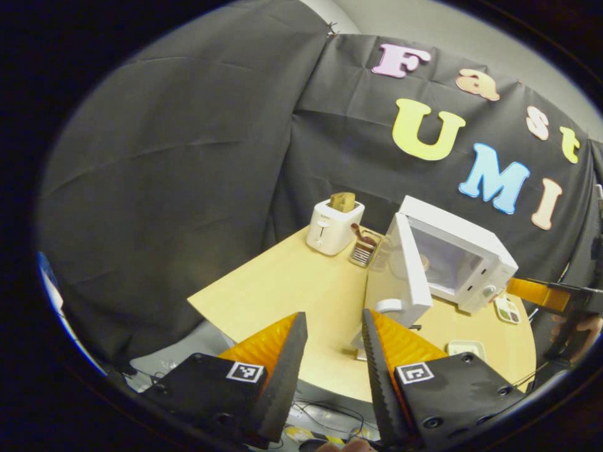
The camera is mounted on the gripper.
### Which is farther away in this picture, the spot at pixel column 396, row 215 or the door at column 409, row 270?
The spot at pixel column 396, row 215 is further.

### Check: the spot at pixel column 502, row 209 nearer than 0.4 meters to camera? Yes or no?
No.

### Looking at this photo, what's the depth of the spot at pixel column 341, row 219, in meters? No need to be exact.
Depth: 0.64 meters.

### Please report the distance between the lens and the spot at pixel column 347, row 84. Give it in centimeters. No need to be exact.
Estimated at 77 centimeters.

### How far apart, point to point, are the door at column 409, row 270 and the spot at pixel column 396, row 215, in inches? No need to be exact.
Around 10 inches.

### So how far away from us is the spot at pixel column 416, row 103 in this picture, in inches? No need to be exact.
26 inches, roughly.

